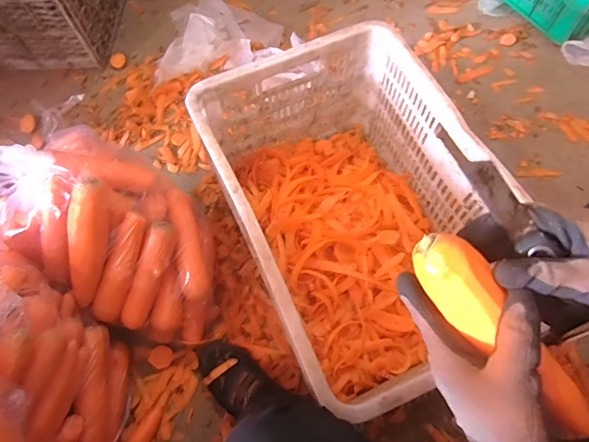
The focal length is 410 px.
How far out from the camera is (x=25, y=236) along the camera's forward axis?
0.590m

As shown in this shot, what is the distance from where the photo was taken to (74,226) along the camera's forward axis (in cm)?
56.0

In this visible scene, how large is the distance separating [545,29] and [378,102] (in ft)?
1.817

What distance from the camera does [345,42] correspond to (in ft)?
2.246

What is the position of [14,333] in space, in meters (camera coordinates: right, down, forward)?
(-0.320, 0.128, 0.461)

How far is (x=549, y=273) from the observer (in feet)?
0.980

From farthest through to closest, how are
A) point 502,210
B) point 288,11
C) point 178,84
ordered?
point 288,11 → point 178,84 → point 502,210

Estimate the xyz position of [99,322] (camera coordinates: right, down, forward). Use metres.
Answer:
(-0.304, 0.158, 0.635)

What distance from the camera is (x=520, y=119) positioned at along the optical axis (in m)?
0.911

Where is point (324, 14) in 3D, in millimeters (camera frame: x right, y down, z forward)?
(77, -535, 1066)

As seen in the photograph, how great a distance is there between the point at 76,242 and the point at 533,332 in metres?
0.546

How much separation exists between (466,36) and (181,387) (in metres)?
0.997

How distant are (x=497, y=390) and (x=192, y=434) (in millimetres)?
559

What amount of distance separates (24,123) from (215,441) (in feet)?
2.632

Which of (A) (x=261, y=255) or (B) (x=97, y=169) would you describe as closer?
(A) (x=261, y=255)

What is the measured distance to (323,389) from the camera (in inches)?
17.95

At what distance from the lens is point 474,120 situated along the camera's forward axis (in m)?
0.925

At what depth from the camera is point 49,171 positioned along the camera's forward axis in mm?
564

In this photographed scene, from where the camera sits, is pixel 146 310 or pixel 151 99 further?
pixel 151 99

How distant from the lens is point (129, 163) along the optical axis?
2.031 feet

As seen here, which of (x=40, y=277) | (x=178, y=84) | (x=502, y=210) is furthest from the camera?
(x=178, y=84)

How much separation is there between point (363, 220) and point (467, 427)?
1.553 ft

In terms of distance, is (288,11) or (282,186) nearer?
(282,186)
